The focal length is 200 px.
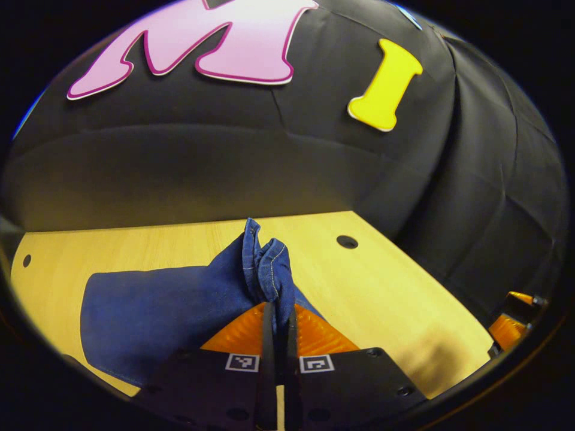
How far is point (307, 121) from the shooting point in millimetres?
291

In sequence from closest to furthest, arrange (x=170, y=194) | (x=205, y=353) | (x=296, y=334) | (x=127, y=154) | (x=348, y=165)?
(x=205, y=353) < (x=296, y=334) < (x=127, y=154) < (x=170, y=194) < (x=348, y=165)

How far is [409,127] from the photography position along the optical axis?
388mm

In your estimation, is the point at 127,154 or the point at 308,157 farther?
the point at 308,157

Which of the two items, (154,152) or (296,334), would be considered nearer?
(296,334)

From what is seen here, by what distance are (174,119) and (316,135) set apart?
0.791 ft

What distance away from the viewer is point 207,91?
19.2 cm

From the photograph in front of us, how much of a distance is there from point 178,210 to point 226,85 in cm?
25.8

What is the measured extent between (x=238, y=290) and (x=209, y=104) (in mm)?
264

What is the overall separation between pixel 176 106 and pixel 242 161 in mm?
154

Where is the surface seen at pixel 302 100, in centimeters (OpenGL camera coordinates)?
(2.5, 21.1, -25.7)

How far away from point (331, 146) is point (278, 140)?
0.385ft

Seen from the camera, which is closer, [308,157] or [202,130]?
[202,130]

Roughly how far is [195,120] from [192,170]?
97 millimetres

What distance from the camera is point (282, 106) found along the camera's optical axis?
0.254m

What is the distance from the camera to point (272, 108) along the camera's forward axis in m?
0.252

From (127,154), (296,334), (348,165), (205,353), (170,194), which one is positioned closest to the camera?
(205,353)

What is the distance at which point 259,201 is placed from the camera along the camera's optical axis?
382 mm

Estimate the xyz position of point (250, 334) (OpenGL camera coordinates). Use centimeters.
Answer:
(-1.9, -7.0, -8.0)

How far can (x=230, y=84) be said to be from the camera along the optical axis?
0.201 metres

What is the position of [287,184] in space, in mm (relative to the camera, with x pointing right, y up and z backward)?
(0, 71, -374)

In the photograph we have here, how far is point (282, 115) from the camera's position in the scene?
26.7 centimetres

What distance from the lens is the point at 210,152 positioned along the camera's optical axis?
0.885 ft
